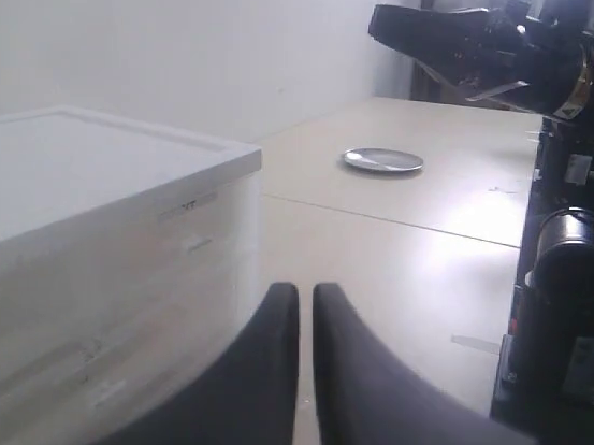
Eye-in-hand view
Q1. What's the camera's distance to the surface at (x=264, y=363) (cm)?
A1. 7.9 centimeters.

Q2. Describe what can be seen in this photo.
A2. A large box-like object stands on the left, beside a smooth, pale flat surface with a shallow round dish towards the back. Dark machinery that looks like a robot arm is on the right. Two dark gripper fingers stick up from the bottom edge of the view.

Q3. Now find how far the small silver plate at pixel (x=381, y=158) is from the point at pixel (x=85, y=212). Use cm.
A3. 94.5 centimeters.

Q4. What's the range from the camera to the point at pixel (x=85, y=212) (cm)?
A4. 33.4 centimeters.

Q5. For this image, determine the depth of the small silver plate at pixel (x=381, y=158). Use cm.
A5. 120.9 centimeters.

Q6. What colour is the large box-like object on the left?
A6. It is white.

